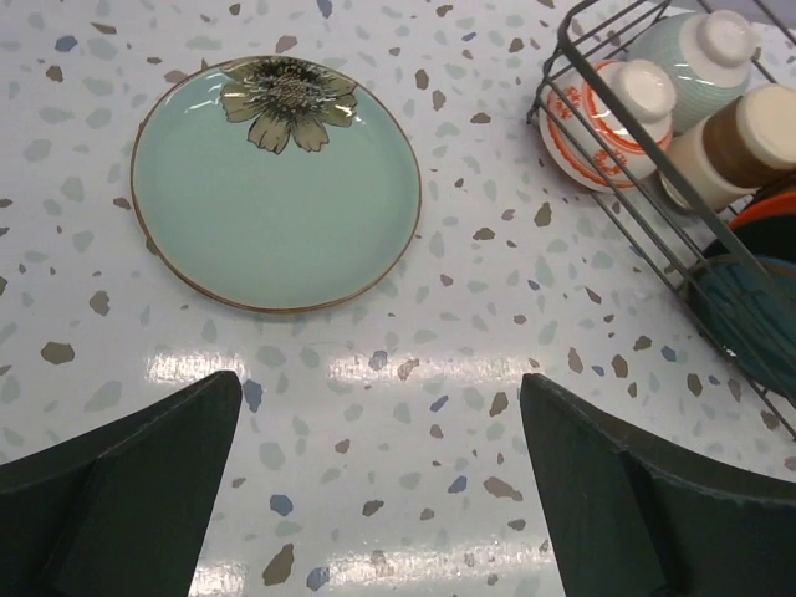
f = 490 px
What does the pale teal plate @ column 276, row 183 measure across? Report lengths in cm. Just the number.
19.8
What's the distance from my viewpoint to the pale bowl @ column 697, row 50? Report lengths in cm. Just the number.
39.6
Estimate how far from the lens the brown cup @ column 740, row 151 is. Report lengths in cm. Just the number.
34.9
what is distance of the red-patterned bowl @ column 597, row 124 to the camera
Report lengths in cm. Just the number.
36.2
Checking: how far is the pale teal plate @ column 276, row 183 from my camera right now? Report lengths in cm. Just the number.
36.0
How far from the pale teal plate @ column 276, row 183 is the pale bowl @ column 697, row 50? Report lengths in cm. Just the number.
35.9
